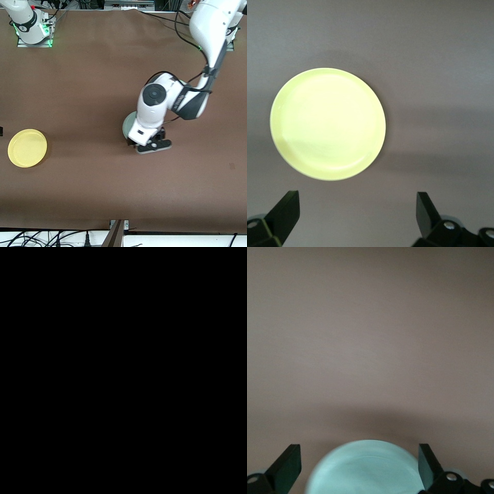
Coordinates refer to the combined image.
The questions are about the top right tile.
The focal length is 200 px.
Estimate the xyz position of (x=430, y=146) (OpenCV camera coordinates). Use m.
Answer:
(0.101, 0.038, 0.338)

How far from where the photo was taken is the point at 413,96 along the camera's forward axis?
0.324 m

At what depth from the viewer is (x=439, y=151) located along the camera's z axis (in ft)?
1.114

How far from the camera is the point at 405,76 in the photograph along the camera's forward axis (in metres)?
0.319

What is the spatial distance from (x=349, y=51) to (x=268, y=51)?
0.426ft

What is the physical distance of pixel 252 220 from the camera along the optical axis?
0.358 ft

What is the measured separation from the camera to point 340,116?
32.9cm

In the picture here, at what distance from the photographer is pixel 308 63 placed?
12.60 inches

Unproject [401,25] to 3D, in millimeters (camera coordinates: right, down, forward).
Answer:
(48, -150, 305)

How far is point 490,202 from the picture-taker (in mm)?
351

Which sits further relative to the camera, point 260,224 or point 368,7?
point 368,7

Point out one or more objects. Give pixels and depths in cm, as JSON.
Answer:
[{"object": "yellow plate", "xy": [328, 124], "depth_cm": 33.3}]

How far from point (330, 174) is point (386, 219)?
0.442ft

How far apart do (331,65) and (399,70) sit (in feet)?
0.355

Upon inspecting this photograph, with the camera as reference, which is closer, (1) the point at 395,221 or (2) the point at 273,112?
(2) the point at 273,112

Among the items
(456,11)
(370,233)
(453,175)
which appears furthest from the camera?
(370,233)

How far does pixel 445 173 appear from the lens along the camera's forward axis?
0.346 metres

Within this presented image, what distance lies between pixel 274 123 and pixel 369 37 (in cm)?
20.7
